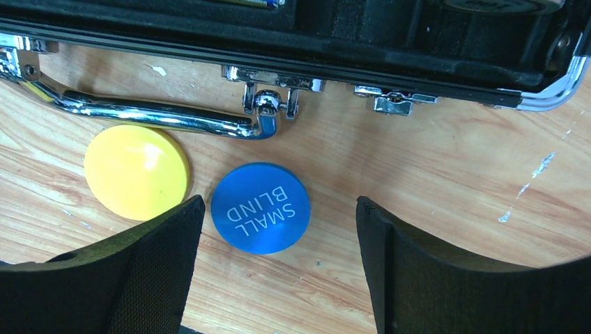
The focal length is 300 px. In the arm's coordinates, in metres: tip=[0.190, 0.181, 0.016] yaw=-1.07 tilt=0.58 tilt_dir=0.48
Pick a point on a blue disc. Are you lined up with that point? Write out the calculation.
Blue disc: pixel (259, 200)
Where the gripper would land: (280, 204)
Offset right in the picture ≈ -0.010 m
Offset up in the picture ≈ 0.002 m
Picture right, in the arm's axes = (cos(yaw), sin(yaw)) = (cos(-1.07), sin(-1.07)) = (0.480, -0.877)
Picture up, in the arm's axes = (-sin(yaw), cos(yaw)) = (0.877, 0.480)
Move = offset right * picture right + offset up * picture up = -0.010 * (0.480, -0.877) + 0.002 * (0.877, 0.480) = (-0.003, 0.010) m
New position = tip + move = (0.190, 0.181) + (-0.003, 0.010) = (0.187, 0.191) m
Distance to move = sqrt((-0.003)^2 + 0.010^2) = 0.010 m
Lined up (within 0.02 m)? 0.010 < 0.02, so yes
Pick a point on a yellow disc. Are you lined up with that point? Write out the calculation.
Yellow disc: pixel (136, 165)
Where the gripper would land: (280, 204)
Offset right in the picture ≈ -0.069 m
Offset up in the picture ≈ 0.020 m
Picture right, in the arm's axes = (cos(yaw), sin(yaw)) = (cos(-1.07), sin(-1.07)) = (0.480, -0.877)
Picture up, in the arm's axes = (-sin(yaw), cos(yaw)) = (0.877, 0.480)
Move = offset right * picture right + offset up * picture up = -0.069 * (0.480, -0.877) + 0.020 * (0.877, 0.480) = (-0.016, 0.070) m
New position = tip + move = (0.190, 0.181) + (-0.016, 0.070) = (0.174, 0.251) m
Distance to move = sqrt((-0.016)^2 + 0.070^2) = 0.072 m
Lined up (within 0.02 m)? 0.072 >= 0.02, so no
